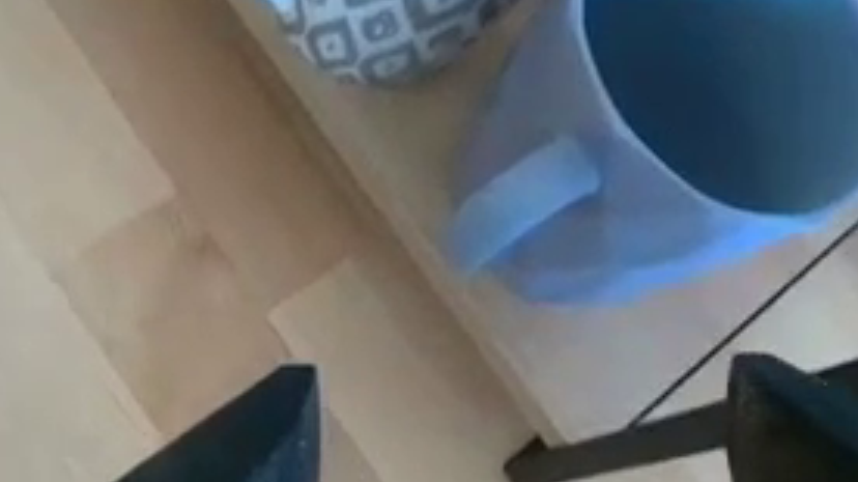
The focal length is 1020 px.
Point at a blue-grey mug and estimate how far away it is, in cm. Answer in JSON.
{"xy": [682, 135], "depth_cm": 29.1}
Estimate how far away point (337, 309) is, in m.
0.330
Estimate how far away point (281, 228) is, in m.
0.333
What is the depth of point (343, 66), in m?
0.298
